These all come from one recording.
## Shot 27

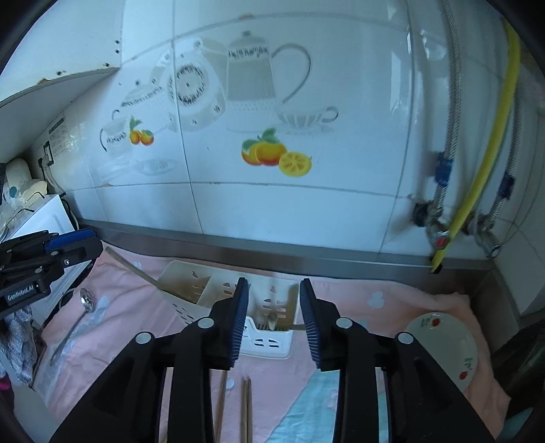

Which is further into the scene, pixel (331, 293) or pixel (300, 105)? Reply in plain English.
Checking pixel (331, 293) against pixel (300, 105), the farther from the camera turns out to be pixel (331, 293).

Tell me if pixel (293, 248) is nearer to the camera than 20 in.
Yes

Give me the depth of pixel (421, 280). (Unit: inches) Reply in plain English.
The camera sees pixel (421, 280) at a depth of 12.3 in.

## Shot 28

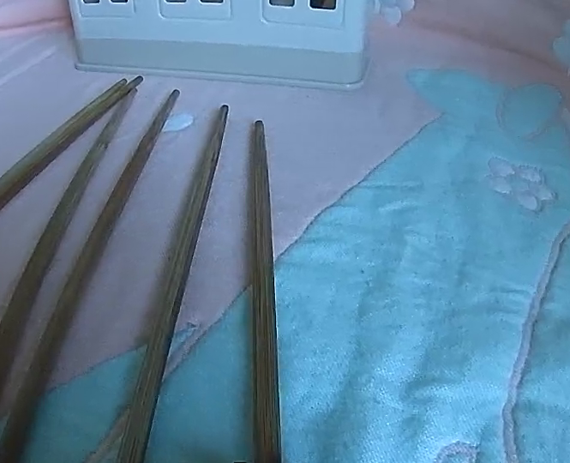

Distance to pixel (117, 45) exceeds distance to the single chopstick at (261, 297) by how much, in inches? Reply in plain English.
The distance from the camera to pixel (117, 45) exceeds that to the single chopstick at (261, 297) by 5.6 in.

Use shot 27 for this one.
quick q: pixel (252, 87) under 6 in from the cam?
No

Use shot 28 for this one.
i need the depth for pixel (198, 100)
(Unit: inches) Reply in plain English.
Pixel (198, 100) lies at roughly 11.2 in from the camera.

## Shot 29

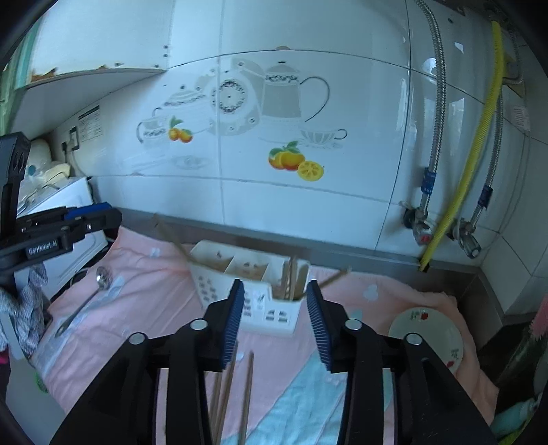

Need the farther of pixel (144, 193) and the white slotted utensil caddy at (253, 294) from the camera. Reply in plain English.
Measured from the camera, the farther of pixel (144, 193) and the white slotted utensil caddy at (253, 294) is pixel (144, 193).

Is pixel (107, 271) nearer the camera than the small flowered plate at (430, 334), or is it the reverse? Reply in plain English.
Of pixel (107, 271) and the small flowered plate at (430, 334), the one in front from the camera's view is the small flowered plate at (430, 334).

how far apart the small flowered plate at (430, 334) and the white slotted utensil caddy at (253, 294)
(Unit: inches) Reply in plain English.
The white slotted utensil caddy at (253, 294) lies at a distance from the small flowered plate at (430, 334) of about 15.0 in.

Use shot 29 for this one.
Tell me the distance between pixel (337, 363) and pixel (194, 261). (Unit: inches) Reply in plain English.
Taking depth into account, pixel (337, 363) and pixel (194, 261) are 11.4 in apart.

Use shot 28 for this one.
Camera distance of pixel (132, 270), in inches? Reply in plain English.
Seen from the camera, pixel (132, 270) lies at a depth of 7.1 in.

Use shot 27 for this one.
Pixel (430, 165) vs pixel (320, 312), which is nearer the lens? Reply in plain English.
Depth-wise, of pixel (430, 165) and pixel (320, 312), the nearer is pixel (320, 312).

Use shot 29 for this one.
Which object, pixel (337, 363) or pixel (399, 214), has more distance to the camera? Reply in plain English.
Depth comparison of pixel (337, 363) and pixel (399, 214): the farther is pixel (399, 214).

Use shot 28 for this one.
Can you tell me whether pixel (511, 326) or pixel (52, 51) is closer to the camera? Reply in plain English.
Comparing pixel (511, 326) with pixel (52, 51), the nearer to the camera is pixel (511, 326).

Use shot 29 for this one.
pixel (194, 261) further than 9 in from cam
Yes

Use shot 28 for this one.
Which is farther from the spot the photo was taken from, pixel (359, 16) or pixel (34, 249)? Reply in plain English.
From the camera's viewpoint, the farther of pixel (359, 16) and pixel (34, 249) is pixel (359, 16).

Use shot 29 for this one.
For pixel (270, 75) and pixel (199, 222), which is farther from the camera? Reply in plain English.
Between pixel (270, 75) and pixel (199, 222), the greater distance from the camera belongs to pixel (199, 222).

